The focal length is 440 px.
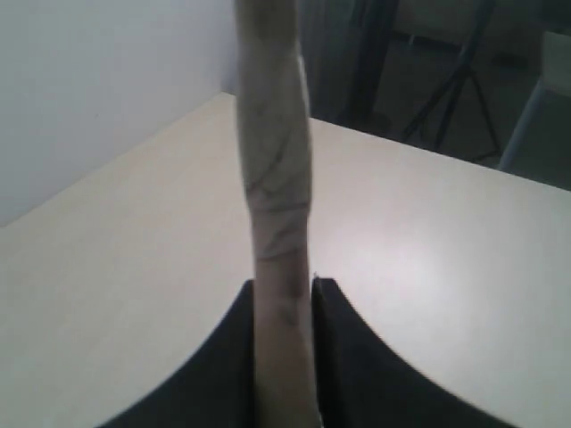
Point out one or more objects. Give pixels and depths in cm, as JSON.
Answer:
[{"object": "pale wooden handle", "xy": [275, 177], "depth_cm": 8.4}]

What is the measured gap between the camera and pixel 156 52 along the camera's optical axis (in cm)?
66.8

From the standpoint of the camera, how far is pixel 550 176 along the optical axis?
5.564 feet

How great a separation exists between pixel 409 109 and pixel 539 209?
6.746 ft

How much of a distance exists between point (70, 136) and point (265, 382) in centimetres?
56.7

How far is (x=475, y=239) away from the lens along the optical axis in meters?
0.59

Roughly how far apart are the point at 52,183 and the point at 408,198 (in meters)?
0.49

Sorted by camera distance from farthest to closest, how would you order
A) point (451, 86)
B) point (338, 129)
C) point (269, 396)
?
point (451, 86)
point (338, 129)
point (269, 396)

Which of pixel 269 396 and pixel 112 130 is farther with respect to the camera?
pixel 112 130

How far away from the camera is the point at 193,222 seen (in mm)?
555

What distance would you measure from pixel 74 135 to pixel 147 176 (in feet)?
0.35

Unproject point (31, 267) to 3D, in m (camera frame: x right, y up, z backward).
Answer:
(-0.265, -0.077, -0.465)

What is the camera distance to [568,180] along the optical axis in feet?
5.58

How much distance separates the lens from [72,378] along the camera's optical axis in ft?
1.23

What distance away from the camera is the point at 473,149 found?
231.8cm

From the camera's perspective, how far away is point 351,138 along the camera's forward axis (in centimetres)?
79.0

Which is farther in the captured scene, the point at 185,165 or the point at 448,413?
the point at 185,165

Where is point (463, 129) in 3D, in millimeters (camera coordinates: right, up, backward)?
(1011, 363, -2488)
